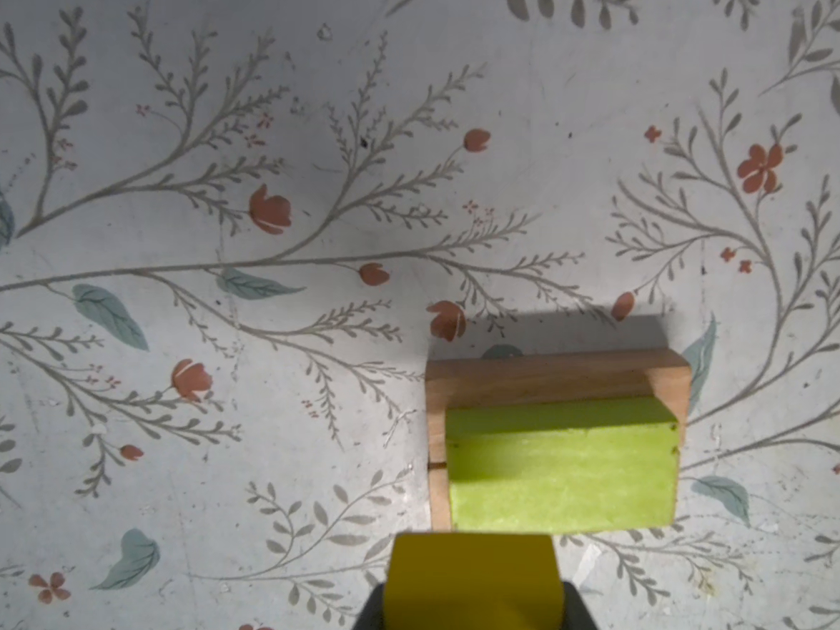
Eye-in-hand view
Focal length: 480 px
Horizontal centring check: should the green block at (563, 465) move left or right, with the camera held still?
left
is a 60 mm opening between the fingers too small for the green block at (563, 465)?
no
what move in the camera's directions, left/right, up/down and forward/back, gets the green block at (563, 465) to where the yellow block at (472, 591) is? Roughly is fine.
left by 24 mm; down by 10 mm; back by 41 mm
